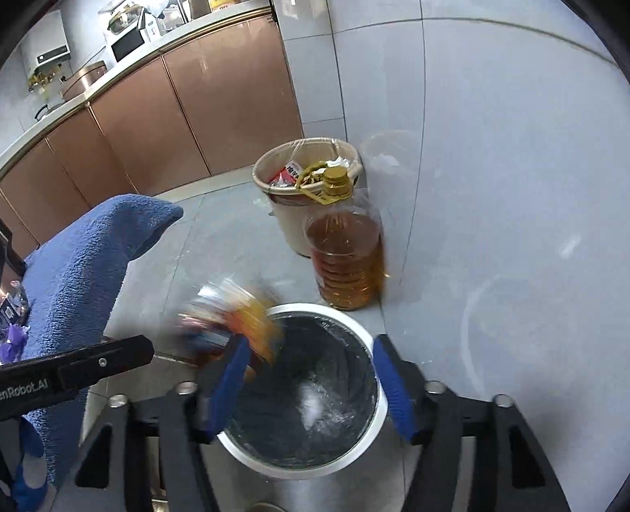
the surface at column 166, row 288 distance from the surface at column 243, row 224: 37.4 cm.
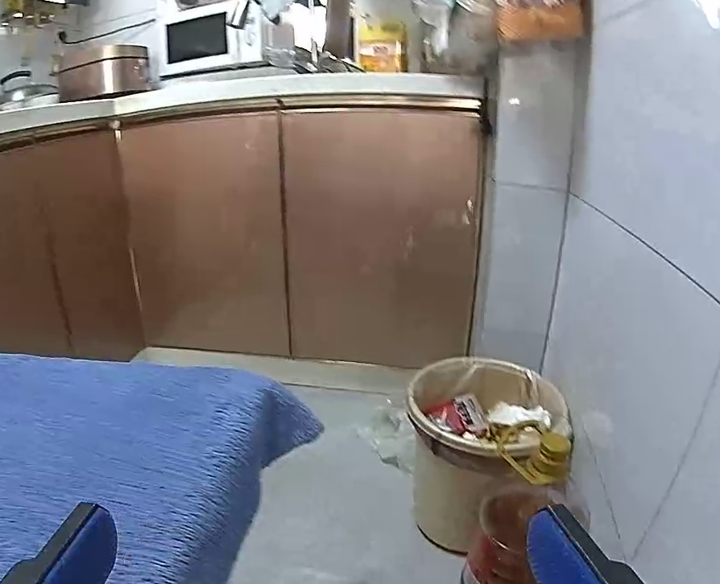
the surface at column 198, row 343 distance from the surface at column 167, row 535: 109.3 cm.
